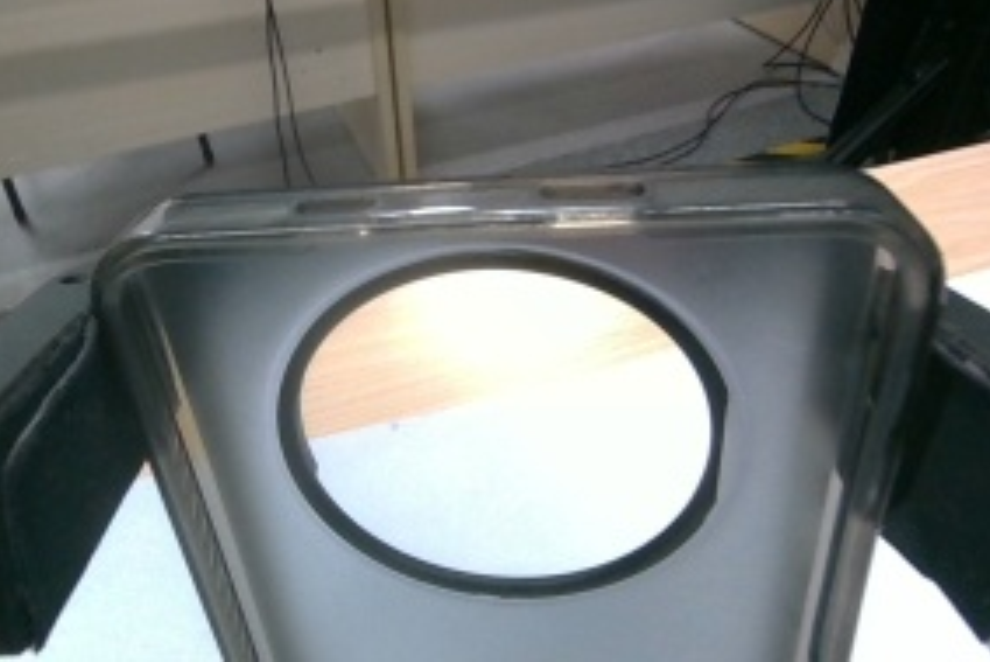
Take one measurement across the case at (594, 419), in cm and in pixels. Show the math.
Actual size ≈ 7.5 cm
Edge pixels: (150, 436), (905, 408)
Size in the image = √((905 - 150)² + (436 - 408)²) = 756 px
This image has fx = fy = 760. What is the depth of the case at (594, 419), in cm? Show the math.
Distance from the camera = focal length × actual size / size in the image = 760 × 7.5 / 756 = 7.5 cm
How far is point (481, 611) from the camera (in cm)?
8.8
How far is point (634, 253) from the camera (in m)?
0.072
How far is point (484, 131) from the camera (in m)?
1.767
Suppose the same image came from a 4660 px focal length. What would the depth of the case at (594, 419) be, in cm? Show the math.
Distance from the camera = focal length × actual size / size in the image = 4660 × 7.5 / 756 = 46.2 cm
